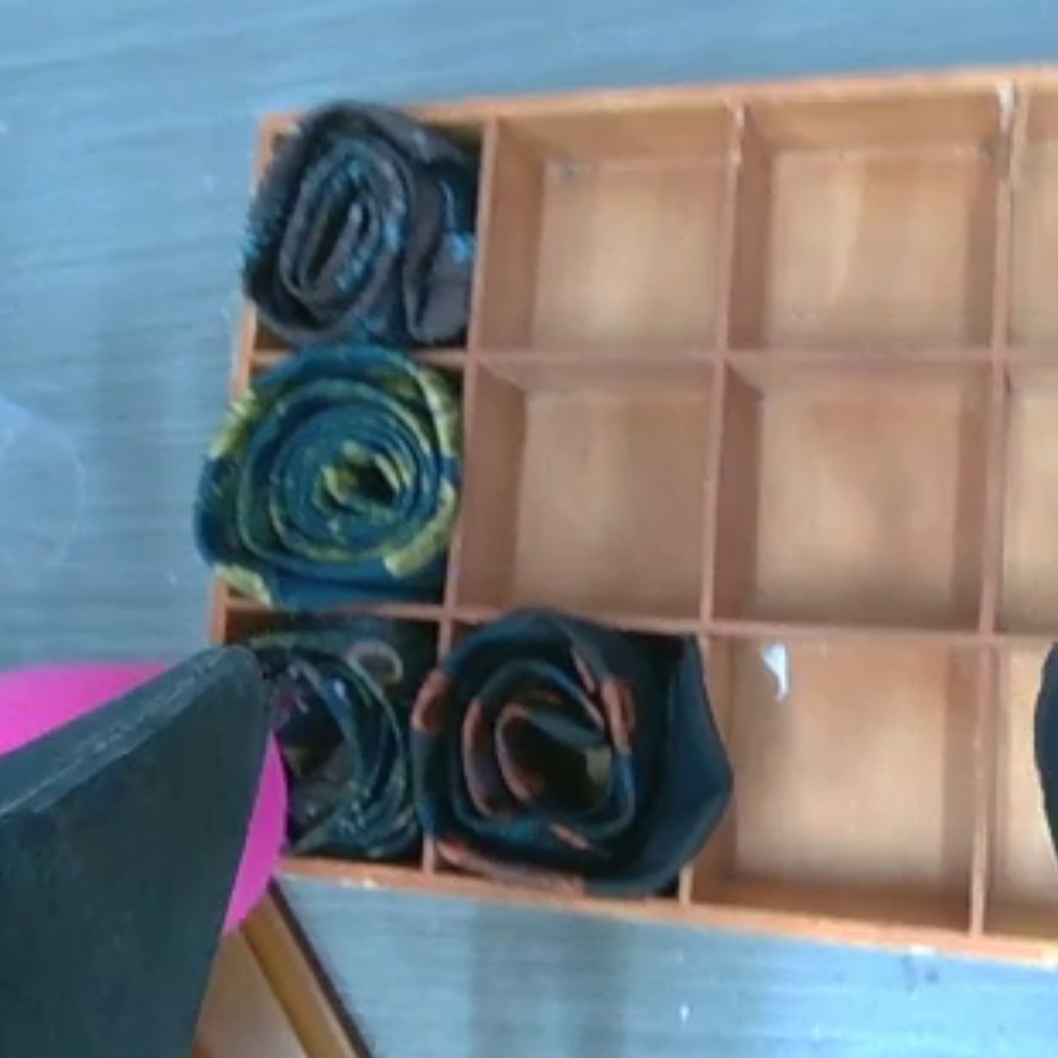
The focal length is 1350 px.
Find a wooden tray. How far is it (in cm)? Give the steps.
Pixel: (882, 387)
Endpoints: (803, 933), (824, 80)
Size in pixels = sqrt((824 - 803)^2 + (933 - 80)^2) = 853 px
Physical size: about 26.2 cm
Distance = focal length * physical size / size in pixels = 1350 * 26.2 / 853 = 41.5 cm
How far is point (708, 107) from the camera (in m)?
0.434
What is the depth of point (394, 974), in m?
0.470
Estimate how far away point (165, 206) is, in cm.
53.4
